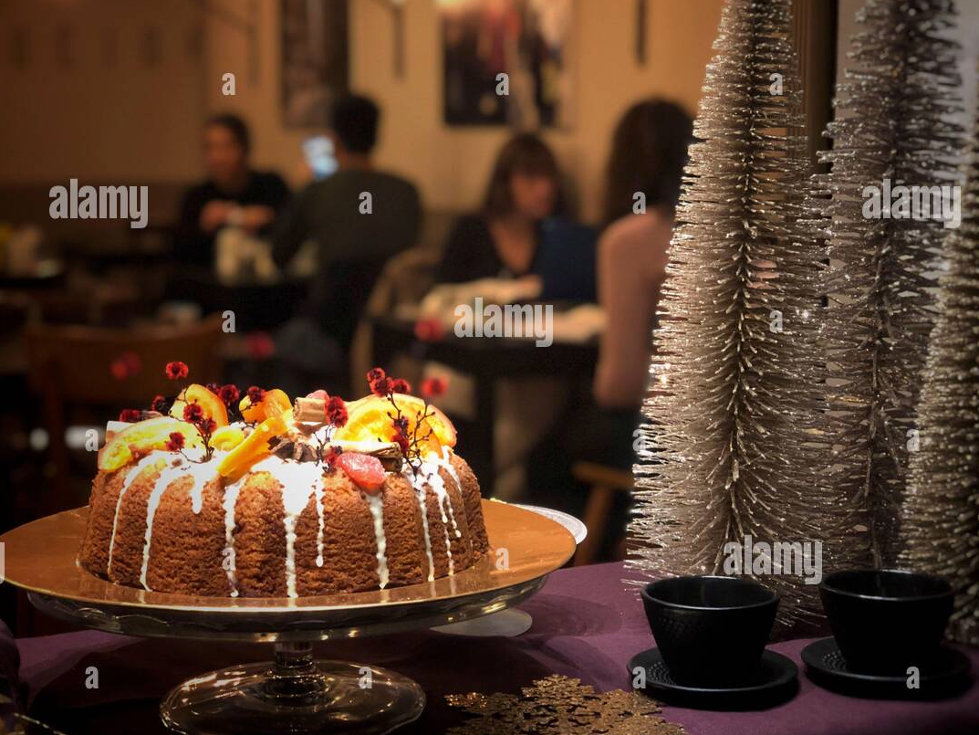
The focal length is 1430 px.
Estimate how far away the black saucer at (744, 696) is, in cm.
97.2
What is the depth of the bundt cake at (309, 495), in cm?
97.8
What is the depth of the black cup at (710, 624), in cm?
96.1
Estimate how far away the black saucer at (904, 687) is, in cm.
100.1
